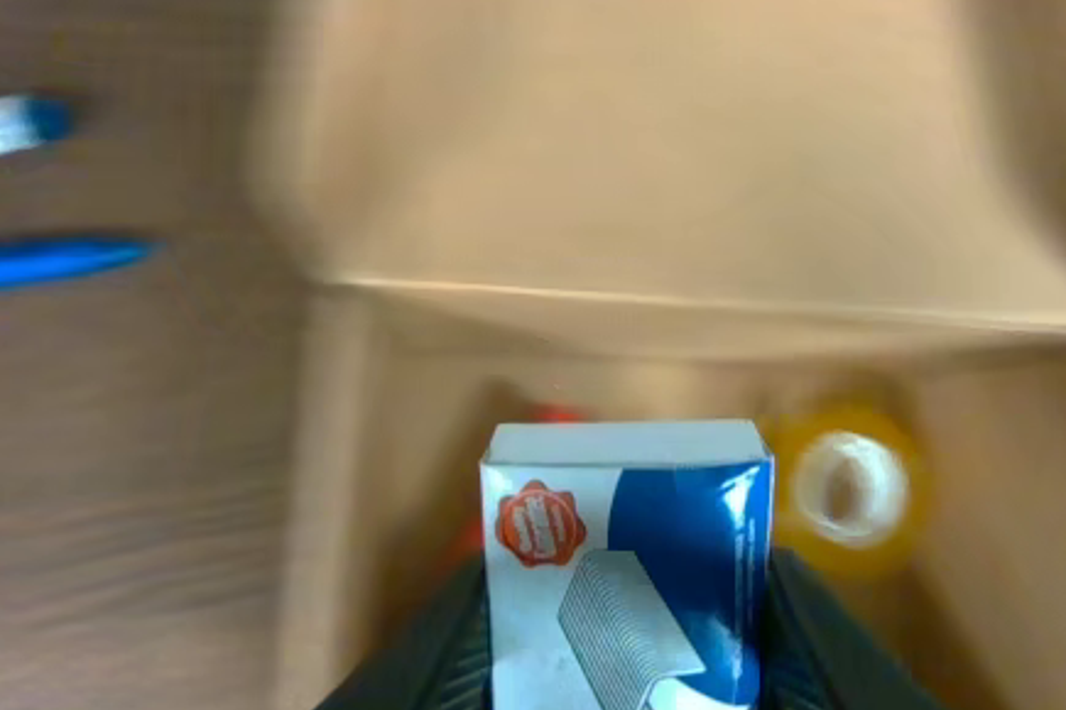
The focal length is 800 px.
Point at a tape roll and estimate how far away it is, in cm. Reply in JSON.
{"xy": [851, 493], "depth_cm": 27.0}
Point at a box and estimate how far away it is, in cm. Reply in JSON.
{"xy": [628, 503], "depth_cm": 8.1}
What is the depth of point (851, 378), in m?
0.285
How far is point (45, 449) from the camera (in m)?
0.239
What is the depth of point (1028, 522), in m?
0.228
